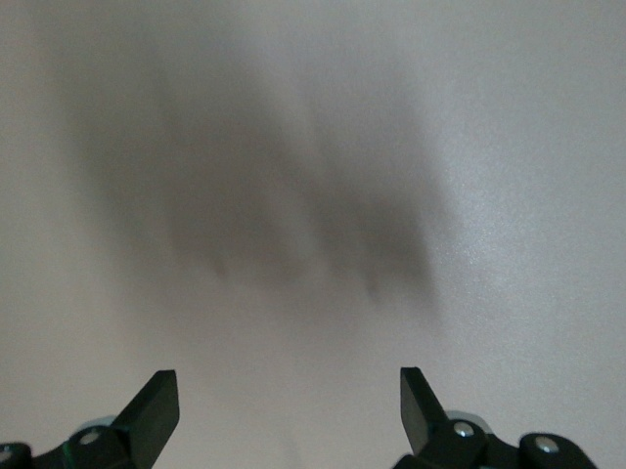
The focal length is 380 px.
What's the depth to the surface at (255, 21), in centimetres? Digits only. 22.1
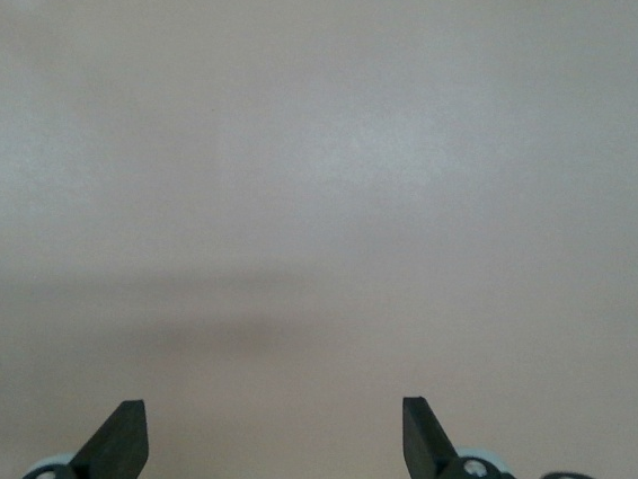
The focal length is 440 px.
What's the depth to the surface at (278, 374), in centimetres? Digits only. 66.5
